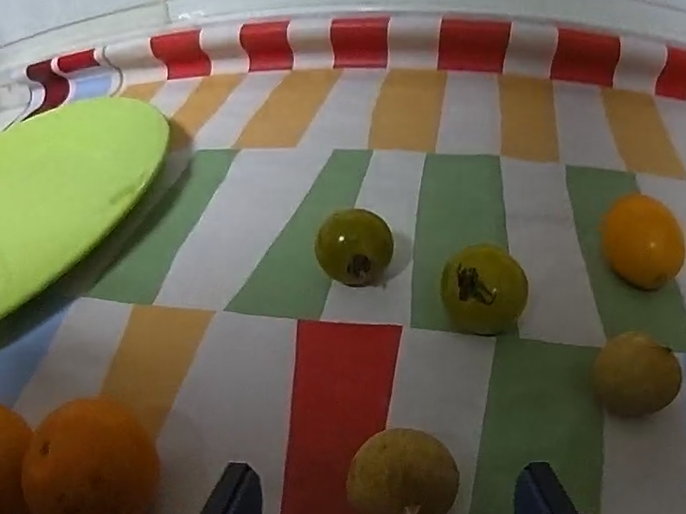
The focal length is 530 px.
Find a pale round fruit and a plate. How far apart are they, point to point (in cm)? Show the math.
Pale round fruit: pixel (401, 481), depth ≈ 12.4 cm
Plate: pixel (26, 203), depth ≈ 24.9 cm
Gap in the image plane ≈ 23.7 cm
Depth gap = 24.9 − 12.4 = 12.5 cm
Distance = √(gap in the image plane² + depth gap²) = √(23.7² + 12.5²) = 26.8 cm
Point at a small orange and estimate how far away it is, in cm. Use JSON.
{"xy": [88, 461], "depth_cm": 11.6}
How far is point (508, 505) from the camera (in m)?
0.140
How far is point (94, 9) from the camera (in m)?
0.326
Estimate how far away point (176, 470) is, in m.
0.150
